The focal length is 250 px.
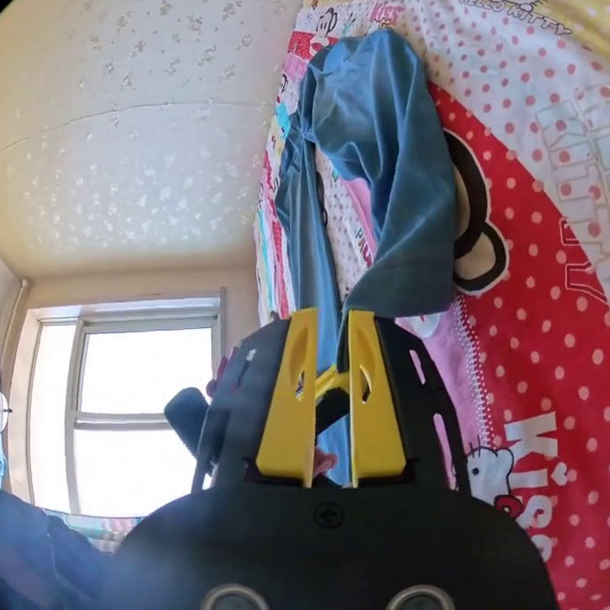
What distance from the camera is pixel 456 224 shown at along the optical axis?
16.6cm

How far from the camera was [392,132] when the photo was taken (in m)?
0.221

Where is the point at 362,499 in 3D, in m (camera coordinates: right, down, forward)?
(0.012, 0.042, 0.043)

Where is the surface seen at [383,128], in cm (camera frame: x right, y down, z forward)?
(7.9, -19.1, 22.5)

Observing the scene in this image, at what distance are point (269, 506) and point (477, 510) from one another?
0.157ft

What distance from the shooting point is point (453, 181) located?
15.5 centimetres

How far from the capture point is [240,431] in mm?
66

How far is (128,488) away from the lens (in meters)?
1.289

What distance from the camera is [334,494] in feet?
0.148

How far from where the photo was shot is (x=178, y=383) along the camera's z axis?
1803mm

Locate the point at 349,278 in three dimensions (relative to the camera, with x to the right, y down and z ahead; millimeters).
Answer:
(64, -40, 364)

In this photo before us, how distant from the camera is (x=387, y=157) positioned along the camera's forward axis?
8.92 inches

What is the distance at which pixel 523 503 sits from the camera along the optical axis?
7.9cm

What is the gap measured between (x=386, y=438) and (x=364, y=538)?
3.0cm

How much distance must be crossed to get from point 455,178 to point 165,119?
1322 millimetres
